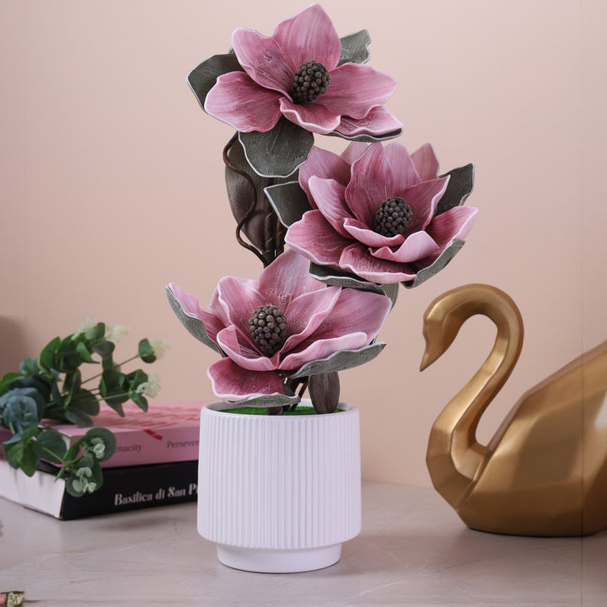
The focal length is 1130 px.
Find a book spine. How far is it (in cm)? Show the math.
Location: (136, 489)
Endpoints: (61, 507), (196, 475)
Apparent size = √((196 - 61)² + (507 - 475)²) = 139 px
Physical size ≈ 14.6 cm
Distance from the camera = focal length × physical size / apparent size = 1130 × 14.6 / 139 = 118.7 cm
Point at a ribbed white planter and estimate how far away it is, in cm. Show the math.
Location: (279, 488)
Endpoints: (198, 481), (360, 493)
Apparent size = √((360 - 198)² + (493 - 481)²) = 162 px
Physical size ≈ 13.9 cm
Distance from the camera = focal length × physical size / apparent size = 1130 × 13.9 / 162 = 97.0 cm
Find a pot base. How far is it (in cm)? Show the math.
Location: (278, 558)
Endpoints: (217, 558), (340, 557)
Apparent size = √((340 - 217)² + (558 - 557)²) = 123 px
Physical size ≈ 10.6 cm
Distance from the camera = focal length × physical size / apparent size = 1130 × 10.6 / 123 = 97.4 cm
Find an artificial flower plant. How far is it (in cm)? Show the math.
Location: (314, 213)
Endpoints: (294, 405), (321, 8)
Apparent size = √((321 - 294)² + (405 - 8)²) = 398 px
Physical size ≈ 33.6 cm
Distance from the camera = focal length × physical size / apparent size = 1130 × 33.6 / 398 = 95.4 cm
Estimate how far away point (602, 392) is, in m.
1.062
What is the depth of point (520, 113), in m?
1.176
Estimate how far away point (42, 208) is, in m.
1.504
